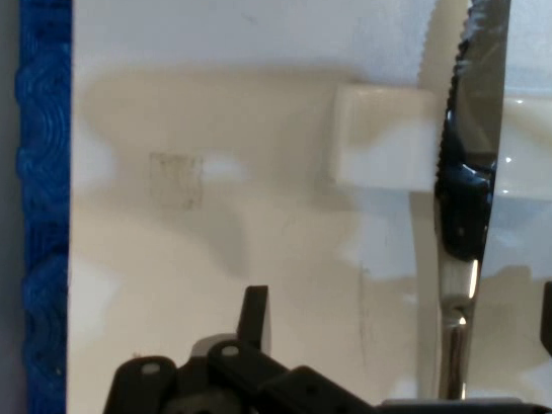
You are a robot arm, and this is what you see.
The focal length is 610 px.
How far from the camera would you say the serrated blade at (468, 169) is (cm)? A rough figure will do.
approx. 18 cm
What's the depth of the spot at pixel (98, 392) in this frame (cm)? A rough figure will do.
approx. 24 cm
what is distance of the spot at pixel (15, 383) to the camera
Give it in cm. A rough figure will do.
approx. 51 cm
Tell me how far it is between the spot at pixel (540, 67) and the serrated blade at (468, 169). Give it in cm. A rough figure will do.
approx. 4 cm
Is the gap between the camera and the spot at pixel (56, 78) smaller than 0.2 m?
no
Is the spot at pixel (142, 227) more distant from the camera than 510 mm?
no
